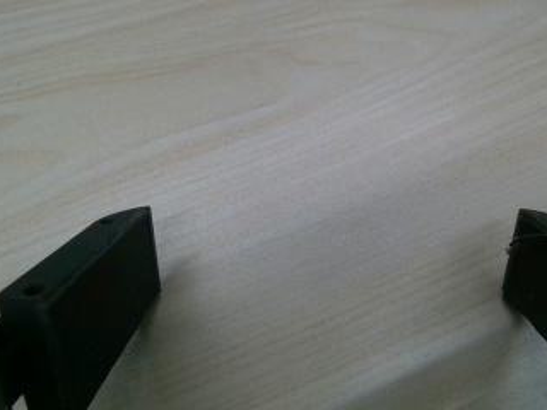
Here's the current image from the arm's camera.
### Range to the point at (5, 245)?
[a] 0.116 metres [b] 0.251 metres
a

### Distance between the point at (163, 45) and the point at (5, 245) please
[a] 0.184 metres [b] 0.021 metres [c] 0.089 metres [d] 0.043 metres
c

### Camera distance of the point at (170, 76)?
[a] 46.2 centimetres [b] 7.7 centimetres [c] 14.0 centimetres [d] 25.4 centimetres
c

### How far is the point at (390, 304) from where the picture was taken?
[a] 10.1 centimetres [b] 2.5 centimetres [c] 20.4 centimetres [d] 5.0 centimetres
a

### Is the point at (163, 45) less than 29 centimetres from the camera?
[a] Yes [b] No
a

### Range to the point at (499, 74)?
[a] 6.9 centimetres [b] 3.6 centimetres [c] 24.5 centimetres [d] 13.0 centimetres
d

